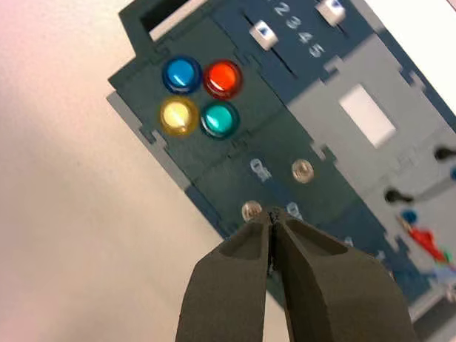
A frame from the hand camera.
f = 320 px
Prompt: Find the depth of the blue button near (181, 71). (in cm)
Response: ~25.0 centimeters

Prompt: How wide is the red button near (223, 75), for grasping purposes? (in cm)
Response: ~3.0 centimeters

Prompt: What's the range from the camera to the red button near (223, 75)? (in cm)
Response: ~25.1 centimeters

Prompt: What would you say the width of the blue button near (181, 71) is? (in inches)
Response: ~1.2 inches

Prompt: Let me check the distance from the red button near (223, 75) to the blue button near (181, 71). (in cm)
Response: ~3.3 centimeters

